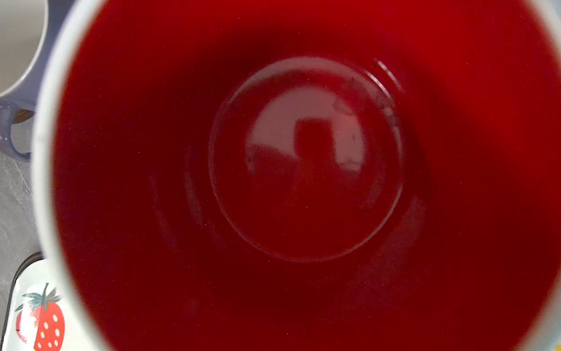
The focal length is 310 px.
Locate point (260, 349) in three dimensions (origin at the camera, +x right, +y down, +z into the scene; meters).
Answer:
(-0.005, 0.043, 0.081)

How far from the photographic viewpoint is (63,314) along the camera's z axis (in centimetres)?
27.5

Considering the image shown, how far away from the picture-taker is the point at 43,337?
11.01 inches

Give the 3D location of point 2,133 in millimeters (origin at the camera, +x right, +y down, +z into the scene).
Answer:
(-183, -26, 199)

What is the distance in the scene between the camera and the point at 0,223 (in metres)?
0.300

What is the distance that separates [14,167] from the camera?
0.298 meters

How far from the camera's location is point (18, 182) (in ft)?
0.970

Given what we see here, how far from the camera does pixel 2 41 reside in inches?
8.78

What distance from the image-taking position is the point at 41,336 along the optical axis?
0.280 m

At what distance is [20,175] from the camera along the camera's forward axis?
295 mm

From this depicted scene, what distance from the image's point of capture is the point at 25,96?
19.0 centimetres

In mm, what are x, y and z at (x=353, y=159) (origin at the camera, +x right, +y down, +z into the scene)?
(28, -6, 123)
